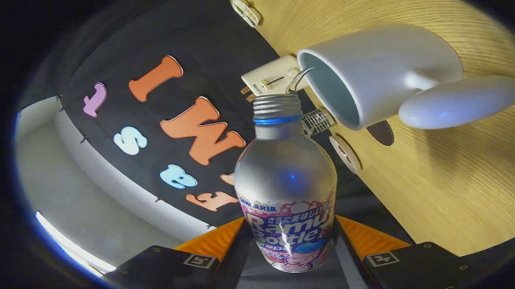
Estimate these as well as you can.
(1) To pick up the silver bottle, how wide is it across? Tell me briefly.
Solution: Probably around 6.0 centimeters.
(2) Tell me how far into the scene the white cup sits, measured from the camera. Tell me briefly.
Solution: The camera is 9.0 centimeters from the white cup.
(3) Depth reading at the silver bottle? Tell me briefly.
Solution: Roughly 9.9 centimeters from the viewpoint.
(4) Roughly how far is the silver bottle at (286, 180) from the white cup at (374, 74) in the actual scene? Tell me briefly.
Solution: My estimate is 8.3 centimeters.
